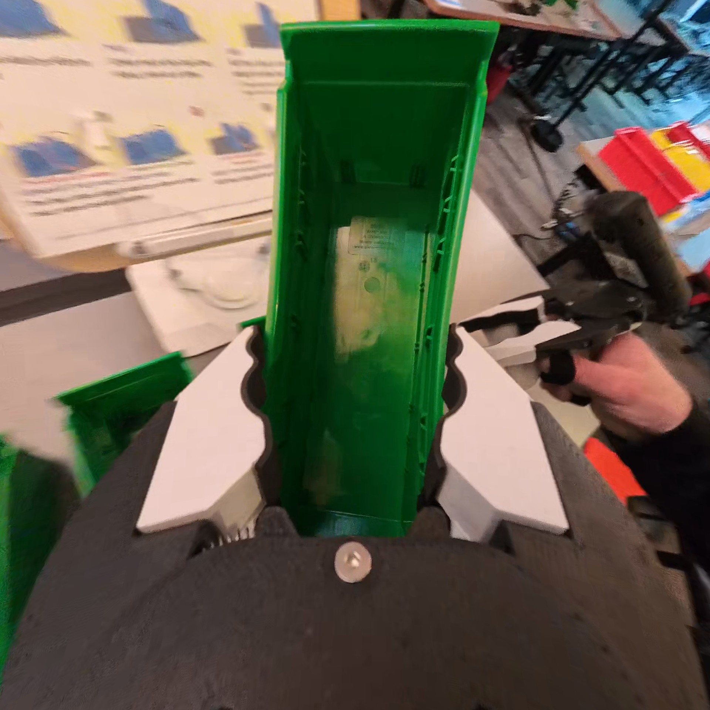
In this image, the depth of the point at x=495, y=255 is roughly 0.691 m.
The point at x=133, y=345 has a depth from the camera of 0.380 m.
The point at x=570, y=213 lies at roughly 2.580 m from the camera.
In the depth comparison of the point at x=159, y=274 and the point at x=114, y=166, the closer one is the point at x=114, y=166.
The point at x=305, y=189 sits 0.177 m from the camera.
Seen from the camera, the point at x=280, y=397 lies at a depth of 0.154 m.
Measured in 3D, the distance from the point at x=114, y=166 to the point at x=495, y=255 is 0.694 m.
